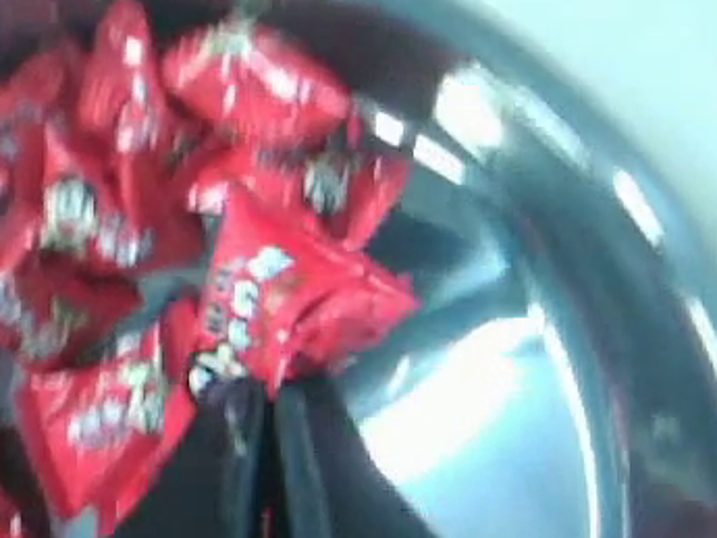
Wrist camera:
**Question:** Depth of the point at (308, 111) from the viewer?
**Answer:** 18.9 cm.

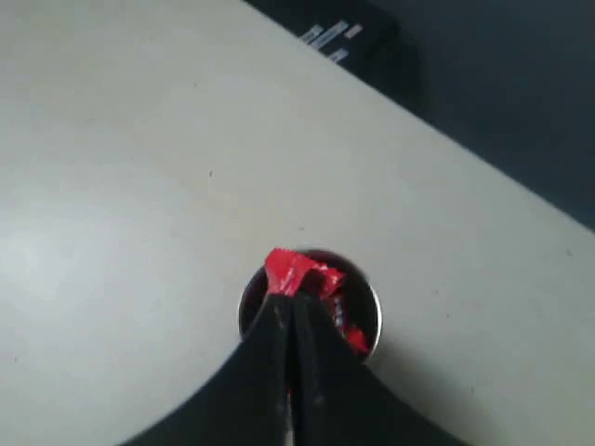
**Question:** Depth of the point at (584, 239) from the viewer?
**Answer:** 30.7 cm.

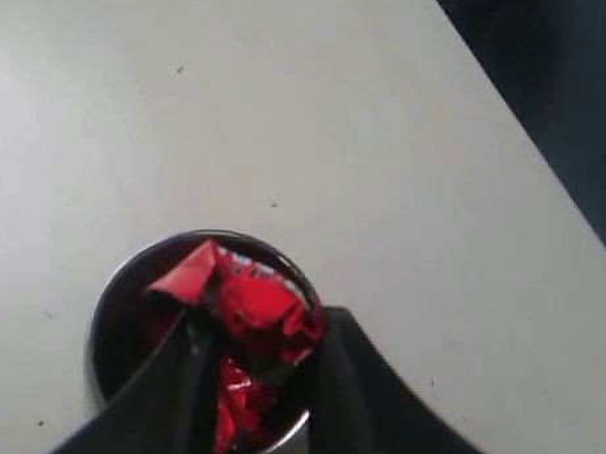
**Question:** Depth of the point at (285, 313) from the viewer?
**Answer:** 11.1 cm.

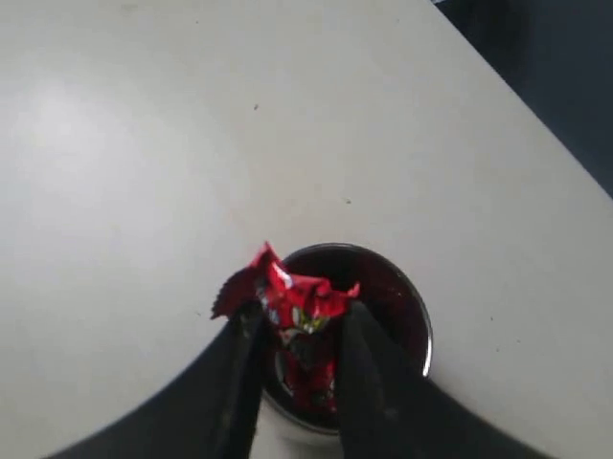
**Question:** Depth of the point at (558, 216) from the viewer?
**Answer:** 27.1 cm.

